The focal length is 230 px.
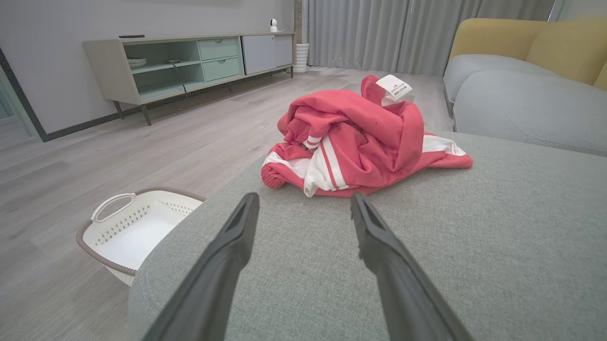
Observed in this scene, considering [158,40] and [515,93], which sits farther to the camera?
[158,40]

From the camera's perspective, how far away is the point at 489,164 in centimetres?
30.0

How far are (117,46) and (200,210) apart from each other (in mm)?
1518

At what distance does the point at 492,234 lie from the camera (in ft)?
0.668

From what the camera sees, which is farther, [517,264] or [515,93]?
[515,93]

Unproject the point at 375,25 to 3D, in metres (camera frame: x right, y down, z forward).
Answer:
(0.989, -2.155, 3.152)

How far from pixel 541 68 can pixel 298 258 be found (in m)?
2.000

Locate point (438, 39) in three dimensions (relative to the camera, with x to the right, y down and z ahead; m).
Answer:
(1.736, -1.834, 2.919)

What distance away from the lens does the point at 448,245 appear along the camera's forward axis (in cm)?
19.9

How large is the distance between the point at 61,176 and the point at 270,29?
236.8cm

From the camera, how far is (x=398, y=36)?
3094 mm

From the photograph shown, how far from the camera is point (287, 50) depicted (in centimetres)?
263.5

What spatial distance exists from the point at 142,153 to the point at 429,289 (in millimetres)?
1449

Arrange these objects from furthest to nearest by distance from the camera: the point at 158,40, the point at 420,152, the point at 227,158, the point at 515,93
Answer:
1. the point at 158,40
2. the point at 227,158
3. the point at 515,93
4. the point at 420,152

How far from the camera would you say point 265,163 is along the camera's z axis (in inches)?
10.58

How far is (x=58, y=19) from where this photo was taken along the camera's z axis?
1.185 metres

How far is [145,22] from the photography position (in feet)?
5.148

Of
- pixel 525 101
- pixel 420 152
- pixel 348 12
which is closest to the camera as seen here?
pixel 420 152

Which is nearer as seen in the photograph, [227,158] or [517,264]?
[517,264]

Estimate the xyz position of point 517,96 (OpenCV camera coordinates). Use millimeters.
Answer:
(708, -282, 740)

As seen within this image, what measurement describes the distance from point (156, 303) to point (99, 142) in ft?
5.178

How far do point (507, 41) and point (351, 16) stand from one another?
1997 mm

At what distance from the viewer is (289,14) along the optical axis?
114.24 inches
